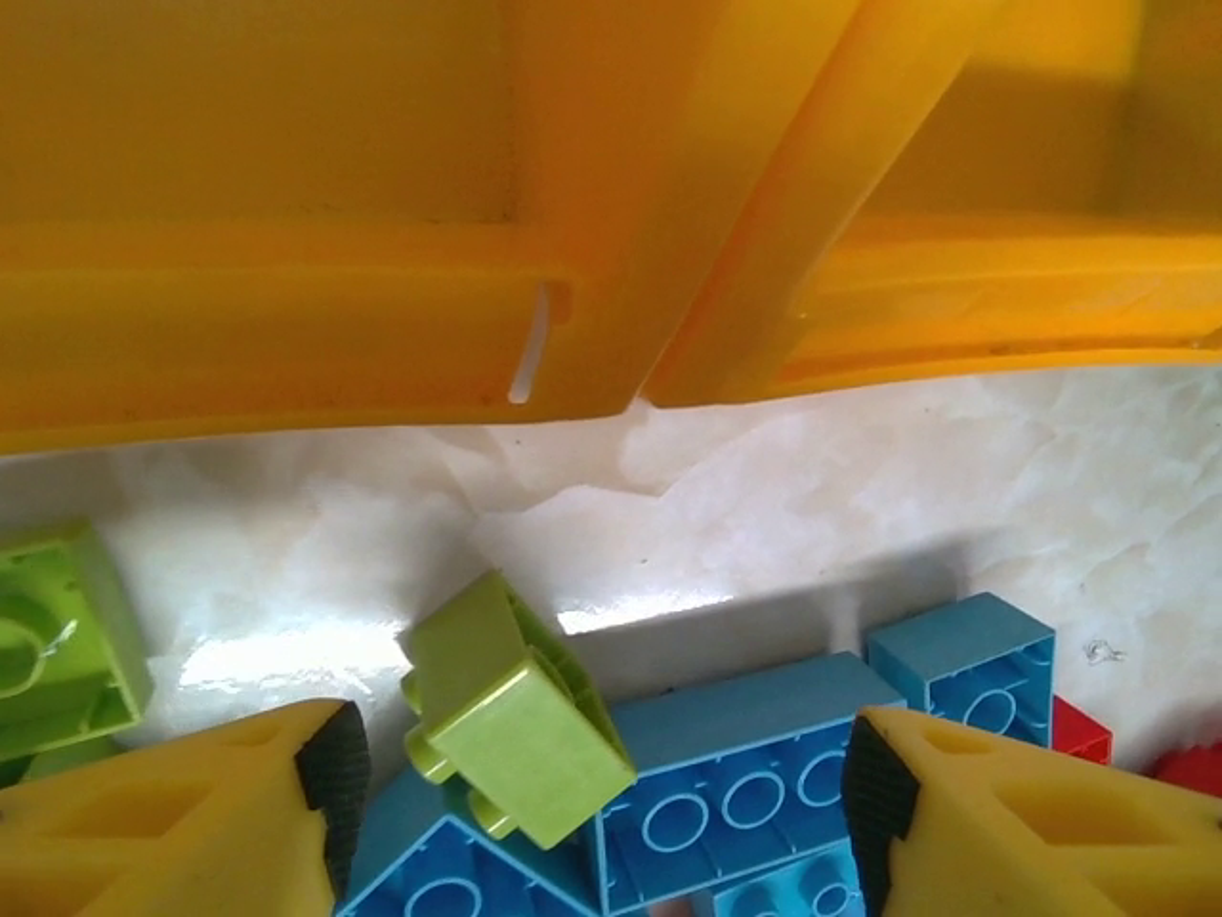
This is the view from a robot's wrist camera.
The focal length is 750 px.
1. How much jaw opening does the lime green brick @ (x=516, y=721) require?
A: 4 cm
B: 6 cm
A
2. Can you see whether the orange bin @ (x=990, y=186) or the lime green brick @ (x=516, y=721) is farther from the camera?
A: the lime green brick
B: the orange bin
B
